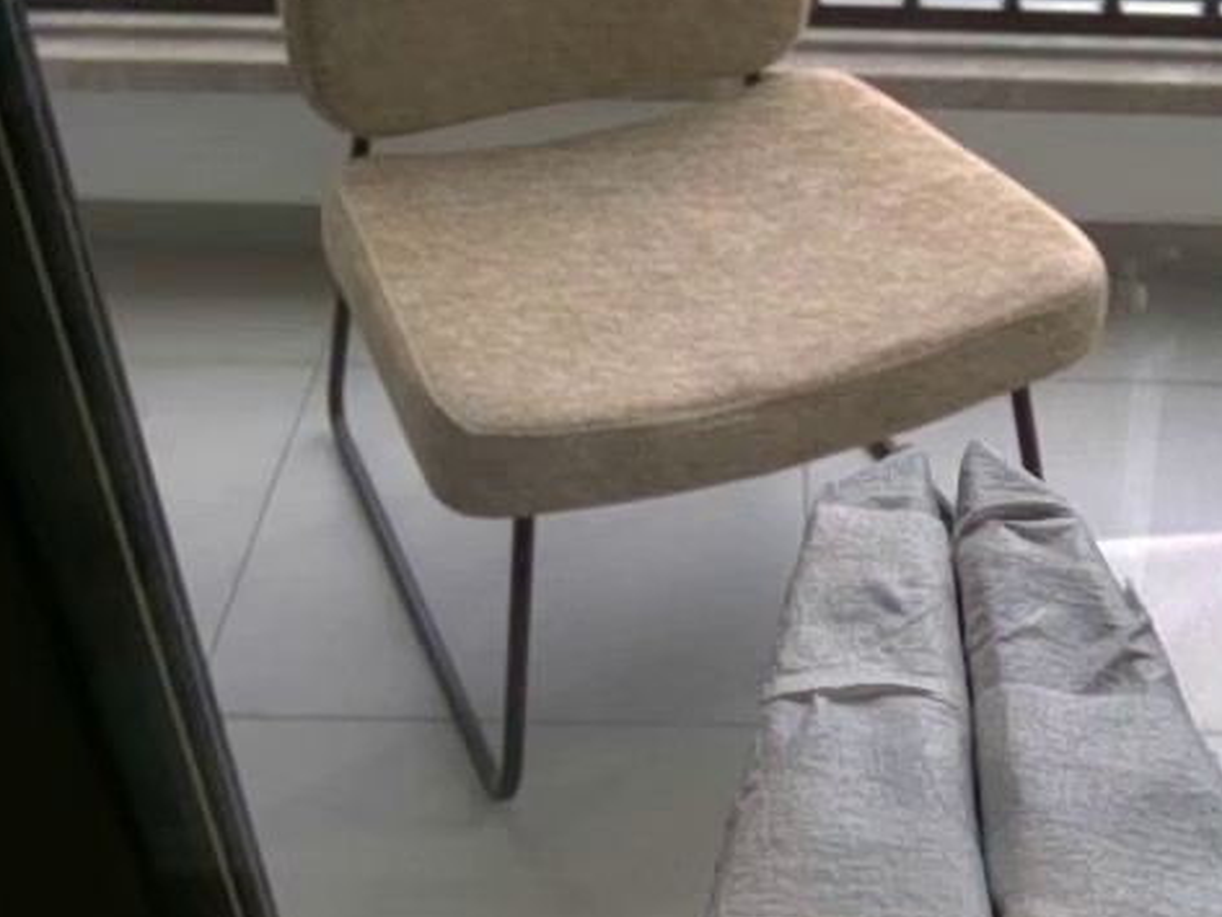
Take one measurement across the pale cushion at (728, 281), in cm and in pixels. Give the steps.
True span ≈ 59.0 cm
Edge pixels: (373, 354), (1058, 215)
Span in pixels = √((1058 − 373)² + (354 − 215)²) = 699 px
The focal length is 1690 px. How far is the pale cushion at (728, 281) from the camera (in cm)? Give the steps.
Distance = focal length × true span / span in pixels = 1690 × 59.0 / 699 = 142.6 cm
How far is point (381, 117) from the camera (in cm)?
156.6
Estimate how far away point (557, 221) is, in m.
1.485
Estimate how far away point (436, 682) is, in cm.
159.7
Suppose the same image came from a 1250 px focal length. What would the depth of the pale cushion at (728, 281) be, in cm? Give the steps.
Distance = focal length × true span / span in pixels = 1250 × 59.0 / 699 = 105.5 cm
